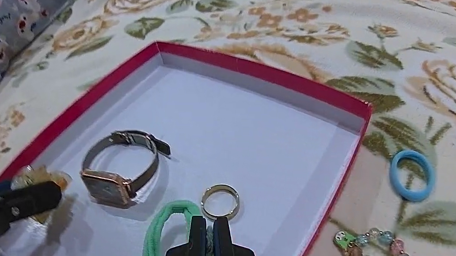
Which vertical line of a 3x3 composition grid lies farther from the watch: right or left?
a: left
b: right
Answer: b
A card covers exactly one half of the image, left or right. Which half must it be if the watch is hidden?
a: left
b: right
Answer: a
